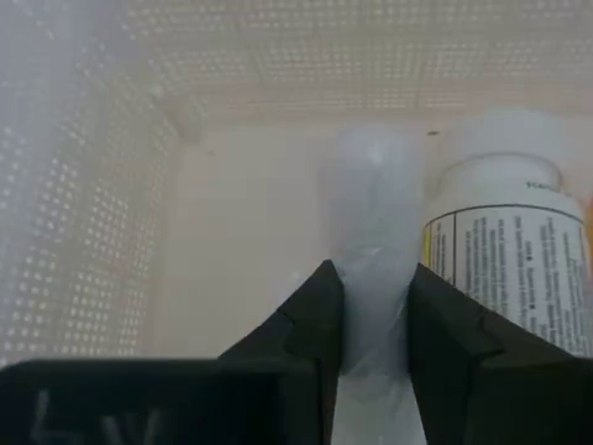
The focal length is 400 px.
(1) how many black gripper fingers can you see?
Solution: There are two black gripper fingers.
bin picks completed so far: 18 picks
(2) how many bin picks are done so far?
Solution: 18 picks are done so far.
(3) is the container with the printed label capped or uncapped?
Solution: It's capped.
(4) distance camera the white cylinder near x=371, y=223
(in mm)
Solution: 92 millimetres.
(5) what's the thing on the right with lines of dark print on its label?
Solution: It's a white bottle with a printed label.
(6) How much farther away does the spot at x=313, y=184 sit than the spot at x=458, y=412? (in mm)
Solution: That's about 110 millimetres.
